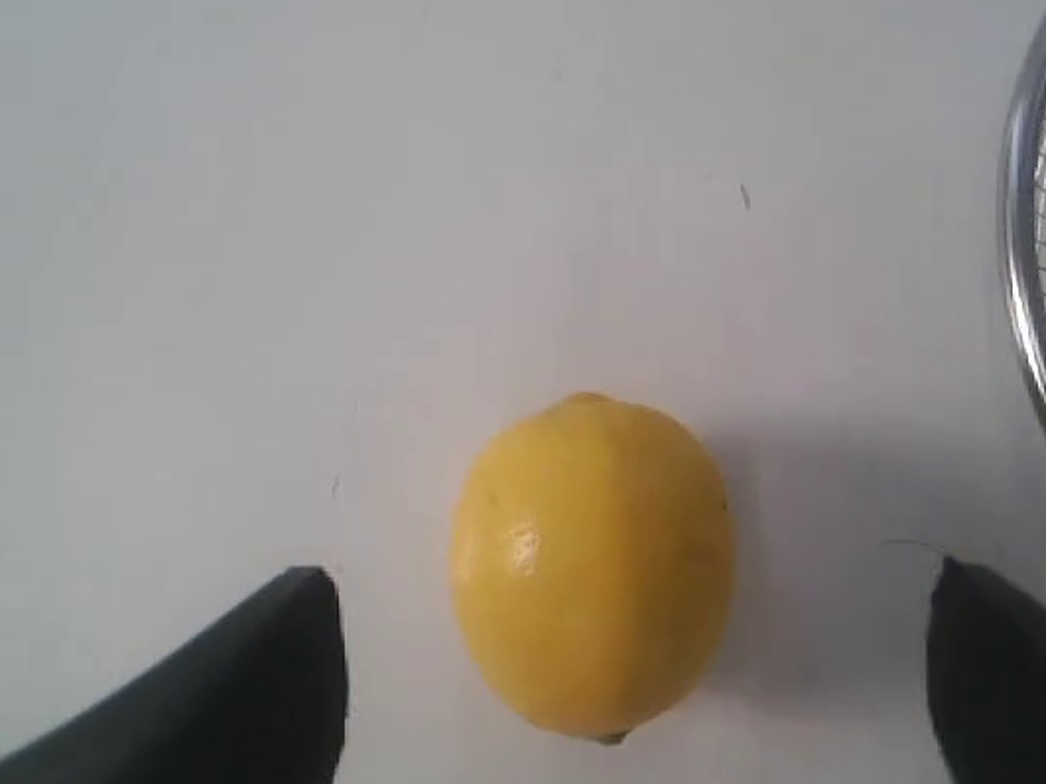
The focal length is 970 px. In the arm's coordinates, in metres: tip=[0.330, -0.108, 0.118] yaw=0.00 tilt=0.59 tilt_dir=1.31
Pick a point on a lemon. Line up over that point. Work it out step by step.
Lemon: pixel (591, 522)
Where the gripper would land: (582, 615)
Error right in the picture: about 0.001 m
Error up in the picture: about 0.016 m
Picture right, in the arm's axes = (cos(yaw), sin(yaw)) = (cos(0.00), sin(0.00)) = (1.000, 0.000)
Picture up, in the arm's axes = (-sin(yaw), cos(yaw)) = (0.000, 1.000)
Move = error right * picture right + error up * picture up = 0.001 * (1.000, 0.000) + 0.016 * (0.000, 1.000) = (0.001, 0.016) m
Target = tip + move = (0.330, -0.108) + (0.001, 0.016) = (0.331, -0.092) m
Length of the move = sqrt(0.001^2 + 0.016^2) = 0.016 m
Lined up to begin with (within 0.02 m)? 0.016 < 0.02, so yes
